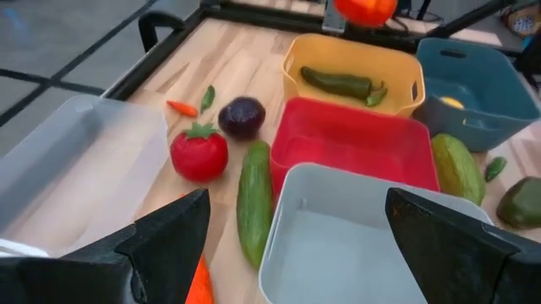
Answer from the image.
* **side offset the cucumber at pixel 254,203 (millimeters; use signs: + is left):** 31
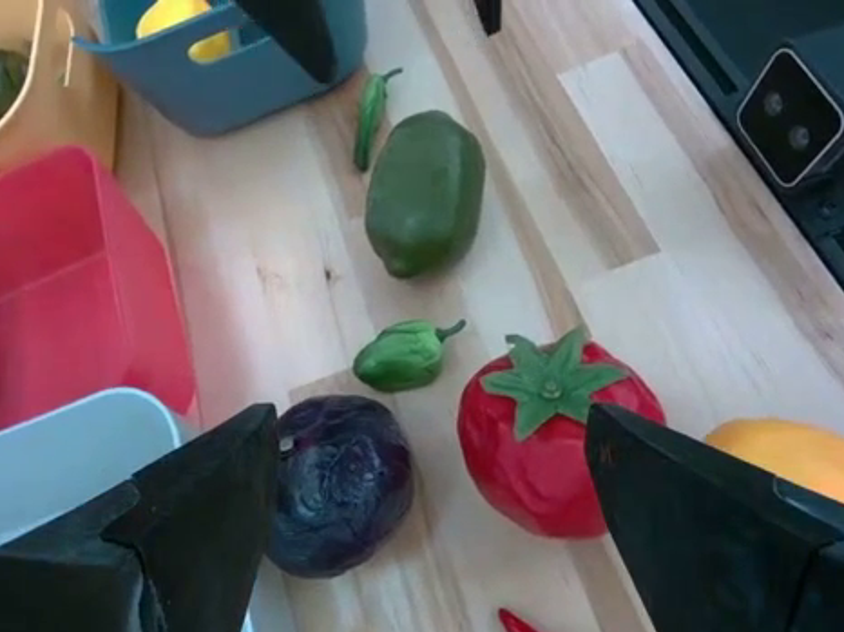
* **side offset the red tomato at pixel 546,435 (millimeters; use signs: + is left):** -41
